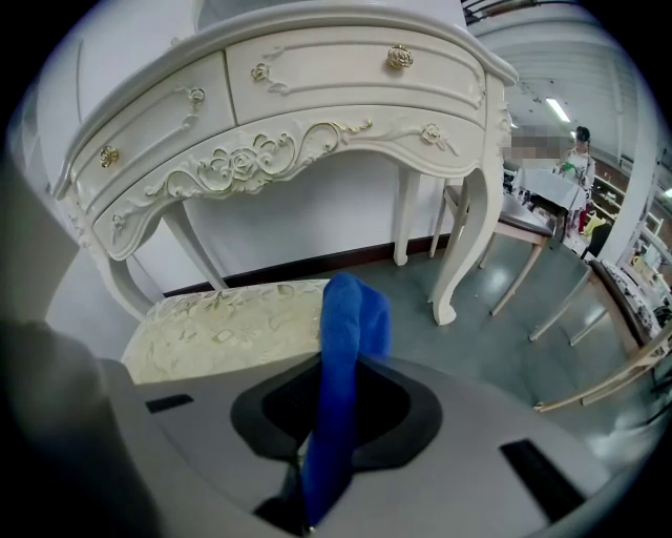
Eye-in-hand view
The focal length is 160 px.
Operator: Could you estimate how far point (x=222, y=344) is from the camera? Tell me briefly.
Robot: Along the camera's viewing axis, point (x=222, y=344) is 11.8 cm out.
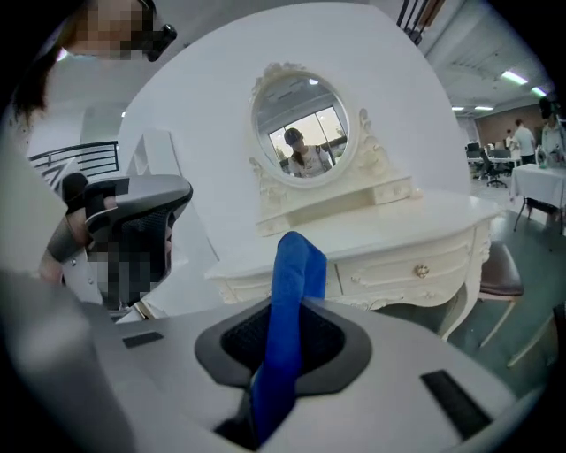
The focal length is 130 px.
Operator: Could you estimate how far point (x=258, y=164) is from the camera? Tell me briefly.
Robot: Along the camera's viewing axis, point (x=258, y=164) is 65.7 cm out.
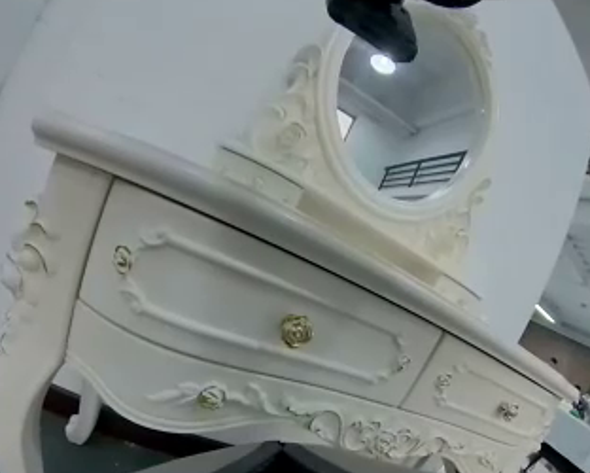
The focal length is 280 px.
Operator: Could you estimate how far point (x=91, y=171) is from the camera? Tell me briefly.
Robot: Along the camera's viewing axis, point (x=91, y=171) is 21.8 cm out.
